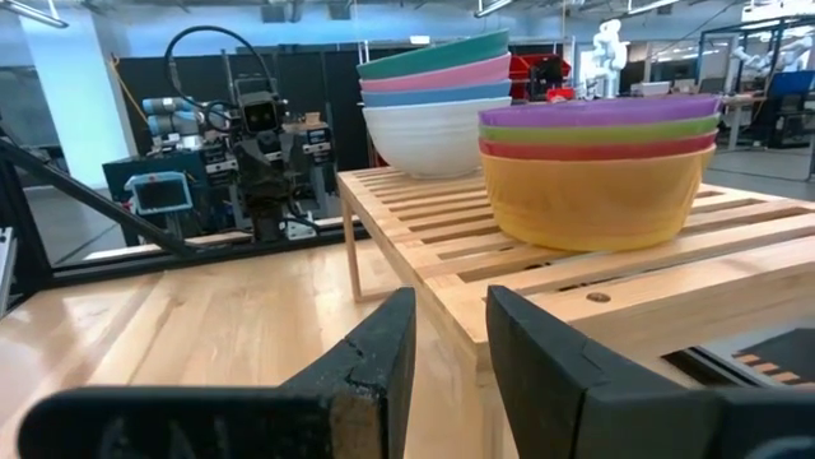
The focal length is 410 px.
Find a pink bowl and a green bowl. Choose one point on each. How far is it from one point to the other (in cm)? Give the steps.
Pink bowl: at (481, 72), depth ≈ 34.8 cm
Green bowl: at (485, 46), depth ≈ 34.4 cm
Offset in the image plane ≈ 2.0 cm
Depth offset = 34.8 - 34.4 = 0.4 cm
Straight-line distance = √(offset in the image plane² + depth offset²) = √(2.0² + 0.4²) = 2.0 cm
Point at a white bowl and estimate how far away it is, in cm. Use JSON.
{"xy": [423, 134], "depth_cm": 34.4}
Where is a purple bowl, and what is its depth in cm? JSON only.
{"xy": [609, 112], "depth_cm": 17.6}
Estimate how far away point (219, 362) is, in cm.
42.8
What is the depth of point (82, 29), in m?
4.532
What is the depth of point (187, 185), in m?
2.485
